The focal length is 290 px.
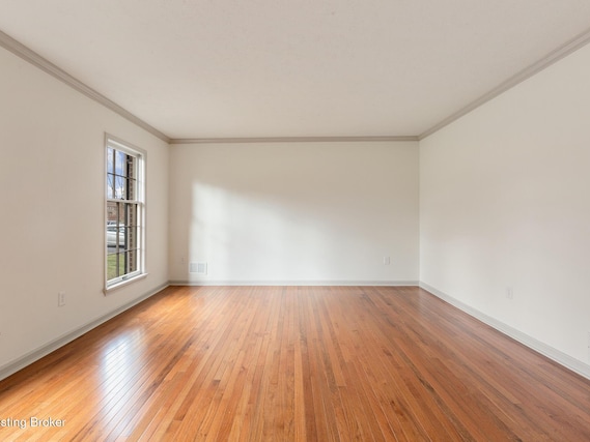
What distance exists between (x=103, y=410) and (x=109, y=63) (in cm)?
287

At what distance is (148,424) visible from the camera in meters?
1.72

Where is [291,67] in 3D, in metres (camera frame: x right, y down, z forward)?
(-0.04, -1.46, 2.76)

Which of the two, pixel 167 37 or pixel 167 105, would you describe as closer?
pixel 167 37

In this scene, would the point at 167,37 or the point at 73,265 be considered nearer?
the point at 167,37

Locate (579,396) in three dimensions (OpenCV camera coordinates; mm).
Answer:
(2005, 1249, 2160)

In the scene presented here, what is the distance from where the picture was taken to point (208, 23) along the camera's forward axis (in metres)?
2.10

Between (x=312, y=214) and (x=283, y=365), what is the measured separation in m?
3.20

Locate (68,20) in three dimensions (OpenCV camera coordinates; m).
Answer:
(-1.64, -1.46, 2.03)

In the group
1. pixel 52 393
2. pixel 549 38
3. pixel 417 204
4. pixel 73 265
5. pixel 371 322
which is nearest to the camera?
pixel 52 393

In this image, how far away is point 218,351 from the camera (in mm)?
2724

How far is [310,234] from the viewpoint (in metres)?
5.34

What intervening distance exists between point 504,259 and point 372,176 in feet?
8.42

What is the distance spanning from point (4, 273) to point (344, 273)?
4543mm

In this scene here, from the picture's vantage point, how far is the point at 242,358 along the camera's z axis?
2586 millimetres

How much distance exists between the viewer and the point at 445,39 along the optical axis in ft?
7.87

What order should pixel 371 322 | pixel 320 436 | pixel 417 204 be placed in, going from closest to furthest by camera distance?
pixel 320 436 → pixel 371 322 → pixel 417 204

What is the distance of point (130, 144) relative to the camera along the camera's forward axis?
12.9 ft

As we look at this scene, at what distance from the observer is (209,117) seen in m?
4.13

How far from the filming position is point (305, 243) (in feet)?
17.5

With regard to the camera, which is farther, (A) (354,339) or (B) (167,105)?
(B) (167,105)

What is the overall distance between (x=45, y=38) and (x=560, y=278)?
4771 mm

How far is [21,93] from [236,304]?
3.29 meters
